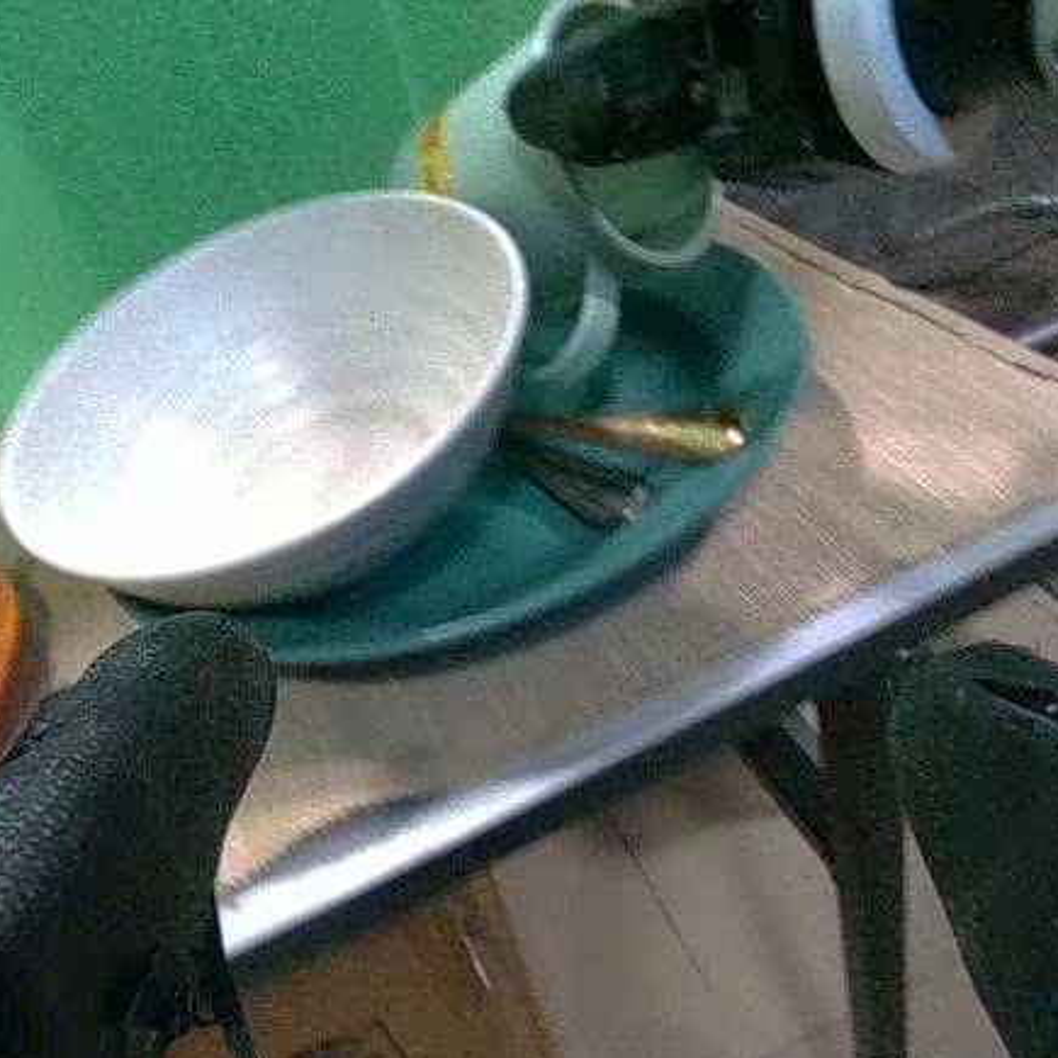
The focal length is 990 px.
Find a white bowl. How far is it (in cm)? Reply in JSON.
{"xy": [271, 402], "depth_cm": 32.1}
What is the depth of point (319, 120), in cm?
42.7
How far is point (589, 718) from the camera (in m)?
0.234
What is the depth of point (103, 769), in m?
0.068
